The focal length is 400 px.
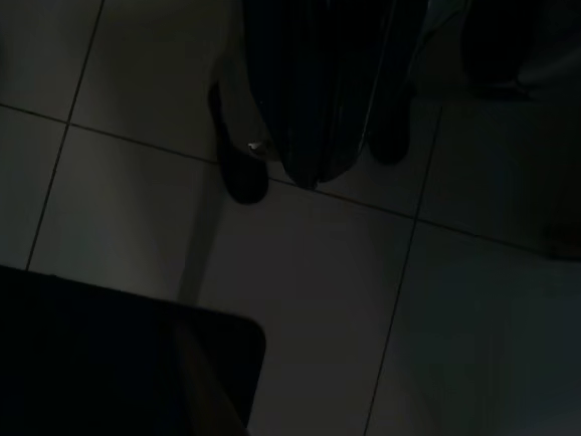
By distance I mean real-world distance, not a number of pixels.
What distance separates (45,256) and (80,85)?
27.0 cm

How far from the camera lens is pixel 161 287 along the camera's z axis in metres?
0.625

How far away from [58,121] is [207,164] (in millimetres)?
235

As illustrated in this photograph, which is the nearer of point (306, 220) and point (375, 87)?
point (375, 87)

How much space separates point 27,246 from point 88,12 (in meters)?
0.374

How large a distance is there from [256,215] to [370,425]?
414 mm

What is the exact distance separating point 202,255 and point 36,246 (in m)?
0.254

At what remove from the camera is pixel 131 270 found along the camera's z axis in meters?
0.618

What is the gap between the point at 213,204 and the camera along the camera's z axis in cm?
63.5

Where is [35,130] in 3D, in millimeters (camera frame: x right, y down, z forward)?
(-390, -135, 597)

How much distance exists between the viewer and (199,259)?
633mm

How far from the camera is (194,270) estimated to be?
0.632 metres

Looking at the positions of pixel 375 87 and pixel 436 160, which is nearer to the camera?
pixel 375 87

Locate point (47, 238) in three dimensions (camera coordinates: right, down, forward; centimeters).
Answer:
(-37.5, 3.2, 60.1)

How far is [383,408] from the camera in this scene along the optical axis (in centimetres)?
68.4

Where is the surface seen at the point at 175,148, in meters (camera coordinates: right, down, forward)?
(-0.182, -0.110, 0.626)

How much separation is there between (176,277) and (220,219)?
0.382 feet

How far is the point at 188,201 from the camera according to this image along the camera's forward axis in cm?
63.0

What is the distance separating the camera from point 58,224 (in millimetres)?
603

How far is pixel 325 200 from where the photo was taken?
0.662 meters
